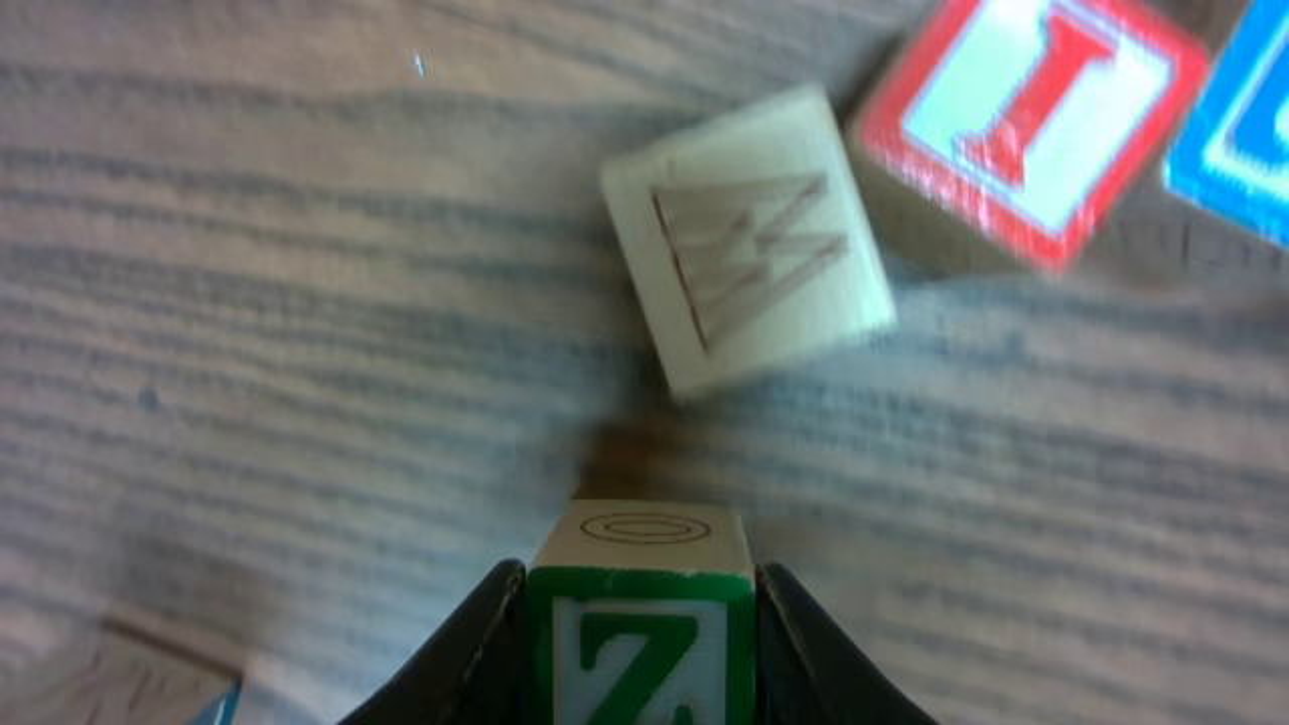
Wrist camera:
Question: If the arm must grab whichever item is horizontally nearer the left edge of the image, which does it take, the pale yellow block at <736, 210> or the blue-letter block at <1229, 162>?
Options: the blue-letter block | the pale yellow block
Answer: the pale yellow block

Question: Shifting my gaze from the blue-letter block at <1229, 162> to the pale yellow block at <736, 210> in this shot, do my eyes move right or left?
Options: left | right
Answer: left

